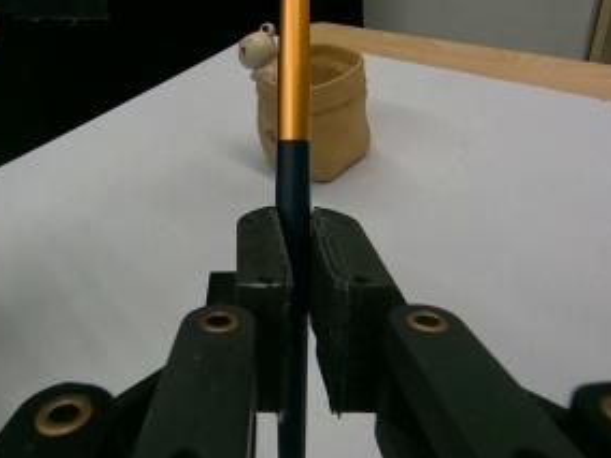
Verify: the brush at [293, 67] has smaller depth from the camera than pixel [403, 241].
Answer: yep
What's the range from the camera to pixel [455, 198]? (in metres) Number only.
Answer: 0.310
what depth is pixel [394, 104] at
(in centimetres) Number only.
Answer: 41.3
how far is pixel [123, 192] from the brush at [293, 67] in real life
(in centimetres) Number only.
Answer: 32.6
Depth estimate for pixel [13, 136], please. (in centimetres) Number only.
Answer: 87.5
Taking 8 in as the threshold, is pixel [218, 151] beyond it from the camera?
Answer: yep
